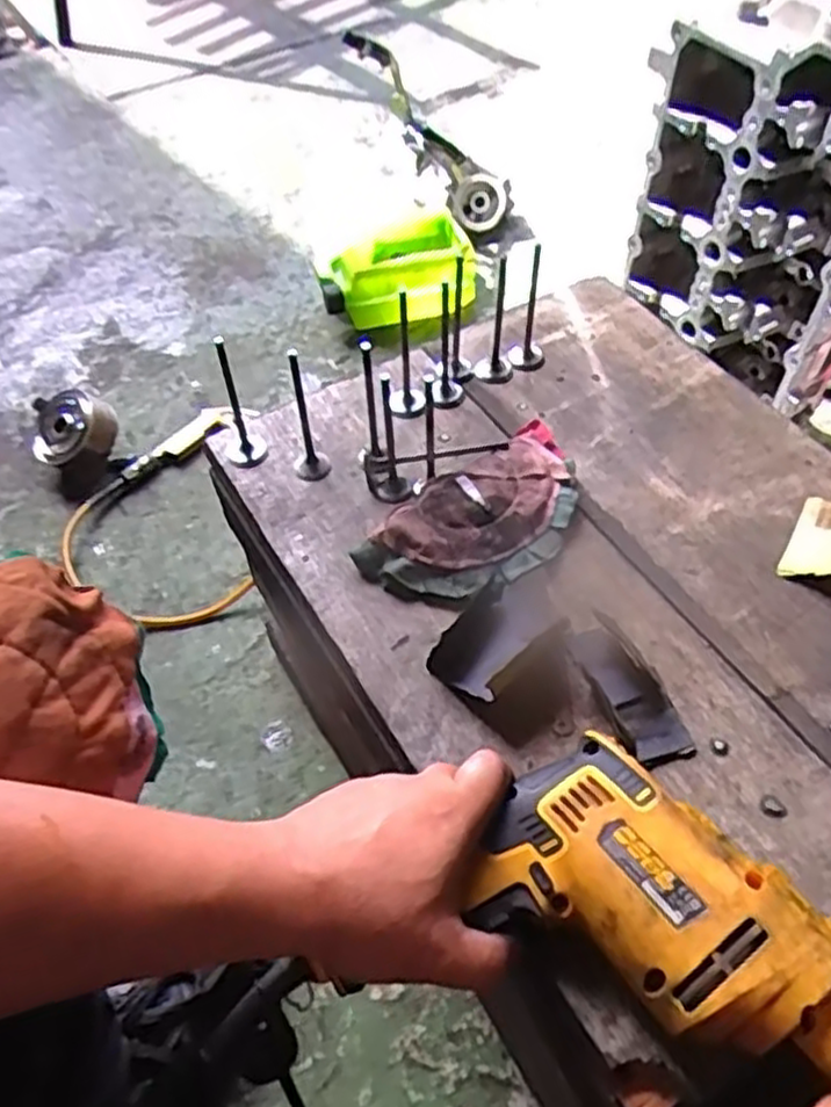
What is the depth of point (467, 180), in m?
1.217
